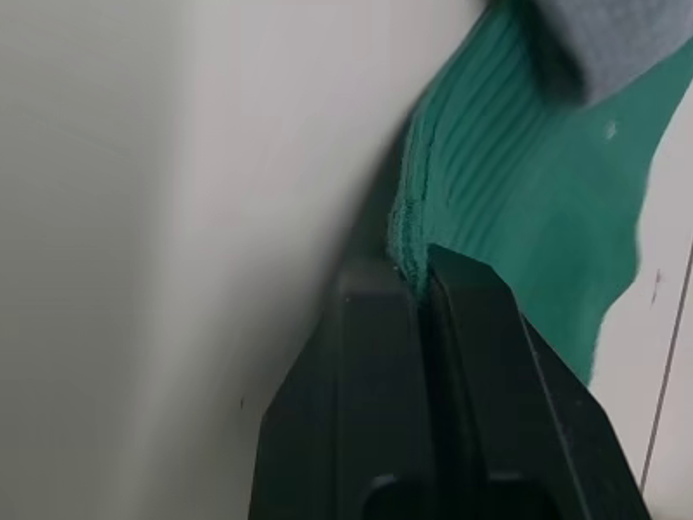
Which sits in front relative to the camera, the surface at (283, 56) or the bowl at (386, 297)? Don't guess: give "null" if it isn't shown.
null
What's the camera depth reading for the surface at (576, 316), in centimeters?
Approximately 15.9 cm.
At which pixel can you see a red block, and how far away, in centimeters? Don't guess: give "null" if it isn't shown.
null
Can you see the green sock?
Yep
